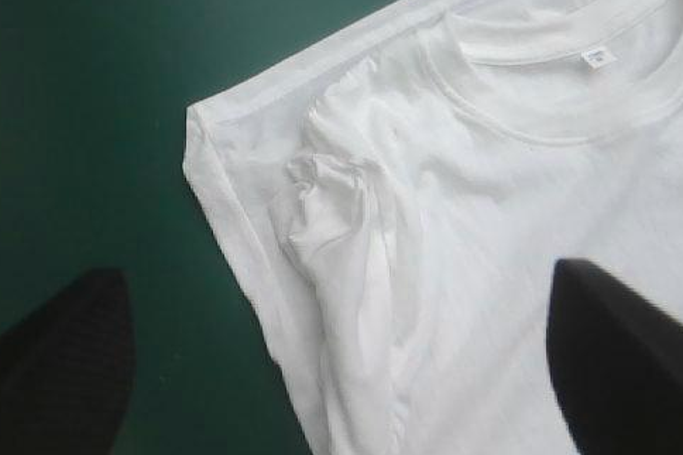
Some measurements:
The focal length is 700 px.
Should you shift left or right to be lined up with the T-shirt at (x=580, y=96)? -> right
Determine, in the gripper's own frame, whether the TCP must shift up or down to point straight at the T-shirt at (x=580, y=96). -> down
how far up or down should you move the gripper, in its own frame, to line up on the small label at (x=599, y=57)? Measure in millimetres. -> down 37 mm
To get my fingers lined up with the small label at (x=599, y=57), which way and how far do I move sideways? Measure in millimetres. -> right 161 mm
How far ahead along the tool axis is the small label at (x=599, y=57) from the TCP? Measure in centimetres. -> 31 cm
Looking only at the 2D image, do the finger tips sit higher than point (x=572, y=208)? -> no
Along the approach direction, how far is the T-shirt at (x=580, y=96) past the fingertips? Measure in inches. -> 12 in
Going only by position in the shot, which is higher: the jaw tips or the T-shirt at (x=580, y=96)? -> the T-shirt at (x=580, y=96)
